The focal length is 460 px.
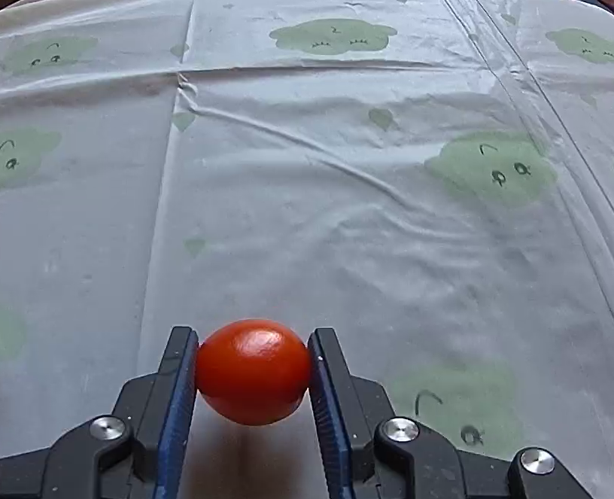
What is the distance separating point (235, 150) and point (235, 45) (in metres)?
0.09

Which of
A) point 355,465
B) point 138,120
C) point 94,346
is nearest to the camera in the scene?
point 355,465

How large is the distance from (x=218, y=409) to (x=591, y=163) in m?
0.20

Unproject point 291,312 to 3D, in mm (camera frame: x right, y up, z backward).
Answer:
(-5, -21, -153)

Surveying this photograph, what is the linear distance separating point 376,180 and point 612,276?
0.360 feet

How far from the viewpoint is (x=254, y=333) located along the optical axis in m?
0.12

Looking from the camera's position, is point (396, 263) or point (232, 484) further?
point (396, 263)

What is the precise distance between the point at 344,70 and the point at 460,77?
64mm

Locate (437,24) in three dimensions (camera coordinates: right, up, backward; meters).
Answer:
(0.086, 0.139, -0.260)

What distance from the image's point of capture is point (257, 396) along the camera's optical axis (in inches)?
4.22

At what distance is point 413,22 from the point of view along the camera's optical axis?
25.9cm

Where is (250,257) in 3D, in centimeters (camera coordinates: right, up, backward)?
(-2.0, -0.3, -16.5)

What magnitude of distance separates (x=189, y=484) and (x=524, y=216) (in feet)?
0.52

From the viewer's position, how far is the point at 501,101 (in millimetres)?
218

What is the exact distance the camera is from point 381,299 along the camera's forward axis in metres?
0.16

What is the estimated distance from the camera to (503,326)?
15.1 centimetres

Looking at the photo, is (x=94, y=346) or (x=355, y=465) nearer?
(x=355, y=465)

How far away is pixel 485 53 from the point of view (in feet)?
0.80

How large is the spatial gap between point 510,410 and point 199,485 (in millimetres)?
99

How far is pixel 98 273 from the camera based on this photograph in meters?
0.16

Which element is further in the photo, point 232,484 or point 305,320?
point 305,320

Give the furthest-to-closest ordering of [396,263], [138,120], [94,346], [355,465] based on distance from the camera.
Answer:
[138,120] > [396,263] > [94,346] > [355,465]

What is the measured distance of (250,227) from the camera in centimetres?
17.2
